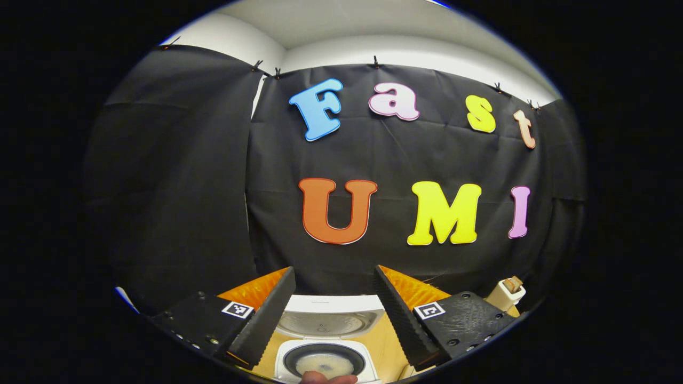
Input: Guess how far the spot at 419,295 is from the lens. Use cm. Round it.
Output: 8 cm
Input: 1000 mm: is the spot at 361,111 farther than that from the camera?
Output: No
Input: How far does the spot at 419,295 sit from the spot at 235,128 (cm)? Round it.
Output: 81 cm
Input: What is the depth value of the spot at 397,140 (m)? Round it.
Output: 0.62 m
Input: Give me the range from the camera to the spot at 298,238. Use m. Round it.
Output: 0.66 m
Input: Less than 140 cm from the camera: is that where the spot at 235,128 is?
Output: Yes
